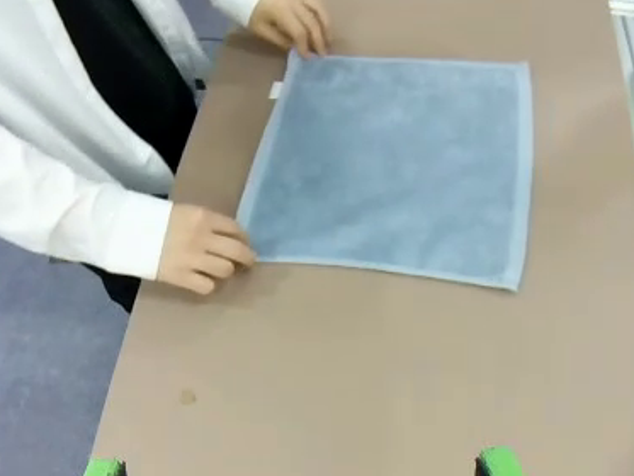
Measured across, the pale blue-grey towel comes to 34.8 cm.
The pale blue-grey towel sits 74.4 cm from the camera.
